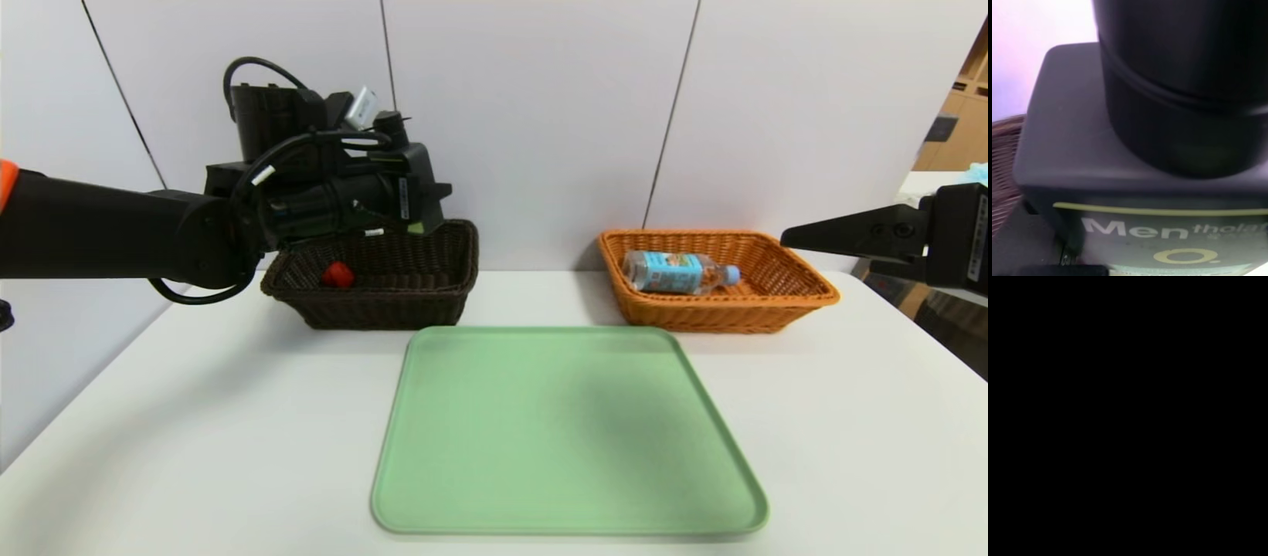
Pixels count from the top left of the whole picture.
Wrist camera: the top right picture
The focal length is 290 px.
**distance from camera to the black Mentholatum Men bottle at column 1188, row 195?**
Roughly 7.5 centimeters.

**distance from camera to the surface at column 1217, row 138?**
Roughly 6.4 centimeters.

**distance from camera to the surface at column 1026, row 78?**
Roughly 28.2 centimeters.

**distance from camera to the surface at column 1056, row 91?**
Roughly 9.4 centimeters.

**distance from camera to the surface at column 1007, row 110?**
Roughly 29.5 centimeters.

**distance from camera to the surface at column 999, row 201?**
Roughly 33.7 centimeters.

